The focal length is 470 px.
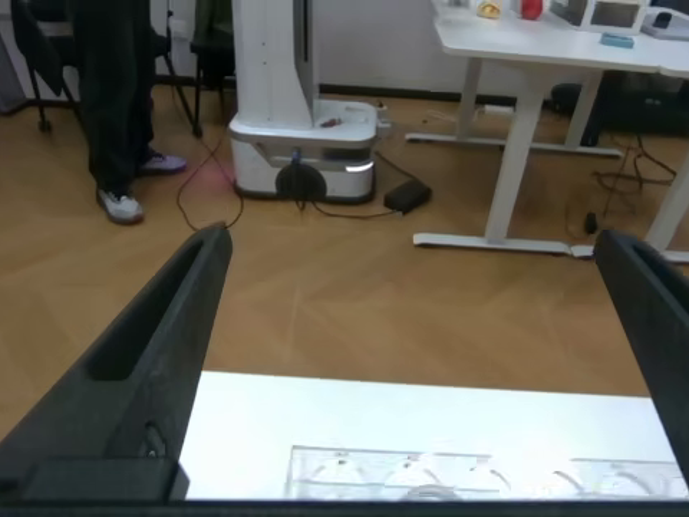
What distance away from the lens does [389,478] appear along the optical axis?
0.295 m

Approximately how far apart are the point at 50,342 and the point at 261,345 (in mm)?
572

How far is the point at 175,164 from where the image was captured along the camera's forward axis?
206.4cm

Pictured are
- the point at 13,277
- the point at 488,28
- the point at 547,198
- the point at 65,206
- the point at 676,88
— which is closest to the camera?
the point at 488,28

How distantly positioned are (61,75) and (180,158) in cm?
50.9

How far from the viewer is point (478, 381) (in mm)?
1223

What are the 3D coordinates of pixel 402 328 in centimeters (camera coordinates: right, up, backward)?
(17.6, -20.7, -137.3)

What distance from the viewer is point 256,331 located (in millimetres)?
1361

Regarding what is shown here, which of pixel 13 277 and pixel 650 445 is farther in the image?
pixel 13 277

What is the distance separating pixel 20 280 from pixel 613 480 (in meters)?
1.711

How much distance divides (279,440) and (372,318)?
3.590 ft

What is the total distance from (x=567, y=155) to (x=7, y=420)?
8.260 feet

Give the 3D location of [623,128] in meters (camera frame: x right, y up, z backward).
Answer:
(1.705, 0.792, -2.694)

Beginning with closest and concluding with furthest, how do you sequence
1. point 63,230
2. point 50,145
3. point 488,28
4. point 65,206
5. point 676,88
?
point 488,28 < point 63,230 < point 65,206 < point 50,145 < point 676,88

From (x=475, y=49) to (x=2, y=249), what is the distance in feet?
5.425

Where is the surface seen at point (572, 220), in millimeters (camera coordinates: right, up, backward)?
(957, 159, -1879)

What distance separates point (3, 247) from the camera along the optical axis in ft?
5.416

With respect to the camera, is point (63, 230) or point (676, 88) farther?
point (676, 88)

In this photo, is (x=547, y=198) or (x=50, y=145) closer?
(x=547, y=198)

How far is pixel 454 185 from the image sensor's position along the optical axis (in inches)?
82.01

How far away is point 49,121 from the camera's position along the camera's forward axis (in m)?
2.494

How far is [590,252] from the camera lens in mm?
1670

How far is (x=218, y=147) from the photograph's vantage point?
2.306 m
